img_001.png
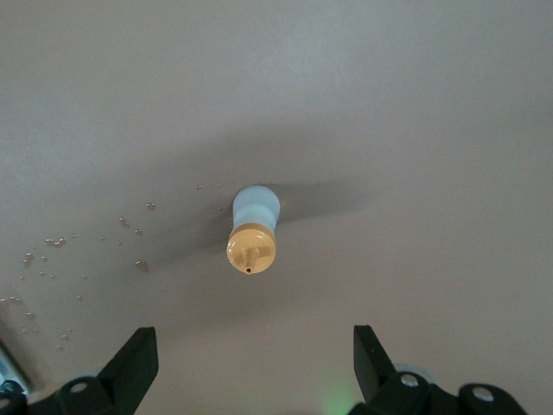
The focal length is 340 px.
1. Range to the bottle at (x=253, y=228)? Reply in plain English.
Approximately 362 millimeters.
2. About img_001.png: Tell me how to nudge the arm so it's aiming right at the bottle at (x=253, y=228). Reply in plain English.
Shift it 14 millimeters to the left and 16 millimeters up.
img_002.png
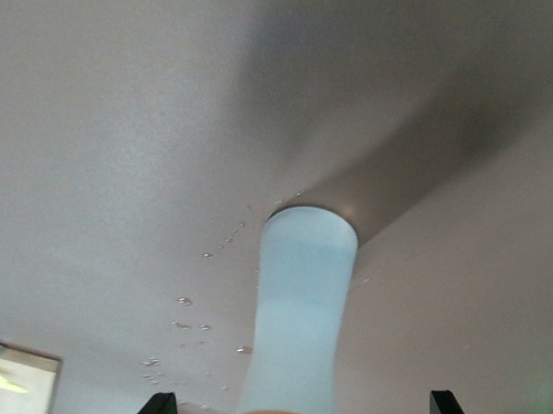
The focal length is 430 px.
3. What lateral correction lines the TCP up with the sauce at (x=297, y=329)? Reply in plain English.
That's 10 millimeters to the left.
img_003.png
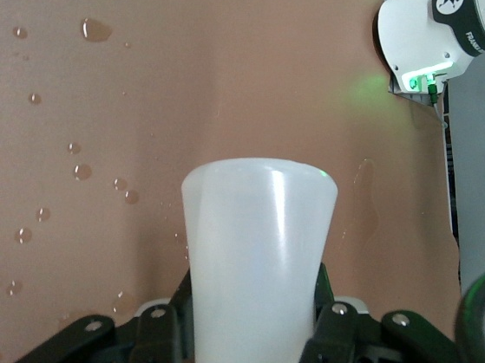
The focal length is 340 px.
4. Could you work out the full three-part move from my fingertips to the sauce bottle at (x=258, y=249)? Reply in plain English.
Travel 3 millimeters to the right, 30 millimeters up and 38 millimeters back.
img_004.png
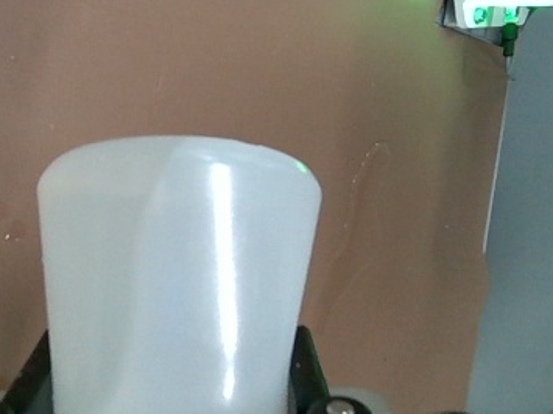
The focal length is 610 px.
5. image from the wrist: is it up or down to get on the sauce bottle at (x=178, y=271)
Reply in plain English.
Looks like up.
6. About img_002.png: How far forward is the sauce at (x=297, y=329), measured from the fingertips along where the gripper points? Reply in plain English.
Looks like 85 millimeters.
